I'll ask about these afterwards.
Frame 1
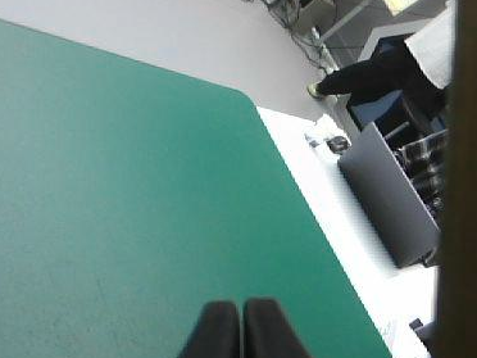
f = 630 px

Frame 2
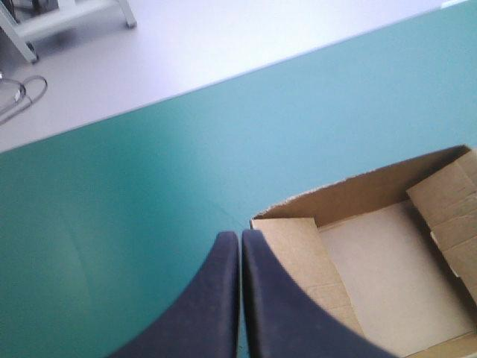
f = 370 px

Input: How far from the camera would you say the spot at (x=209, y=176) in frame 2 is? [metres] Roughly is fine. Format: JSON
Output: {"result_m": 0.59}
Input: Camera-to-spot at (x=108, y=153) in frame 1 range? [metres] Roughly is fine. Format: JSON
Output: {"result_m": 0.64}
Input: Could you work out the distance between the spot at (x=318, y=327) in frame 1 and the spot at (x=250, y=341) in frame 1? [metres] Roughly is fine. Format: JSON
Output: {"result_m": 0.71}
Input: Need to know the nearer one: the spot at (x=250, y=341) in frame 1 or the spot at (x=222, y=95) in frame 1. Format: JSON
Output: {"result": "spot at (x=250, y=341) in frame 1"}
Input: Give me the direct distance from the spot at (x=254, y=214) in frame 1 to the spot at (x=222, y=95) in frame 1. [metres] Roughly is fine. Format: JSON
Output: {"result_m": 0.22}
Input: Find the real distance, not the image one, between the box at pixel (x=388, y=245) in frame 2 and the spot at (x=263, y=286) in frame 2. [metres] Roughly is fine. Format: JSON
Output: {"result_m": 0.47}
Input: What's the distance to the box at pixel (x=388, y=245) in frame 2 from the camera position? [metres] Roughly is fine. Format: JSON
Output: {"result_m": 0.50}
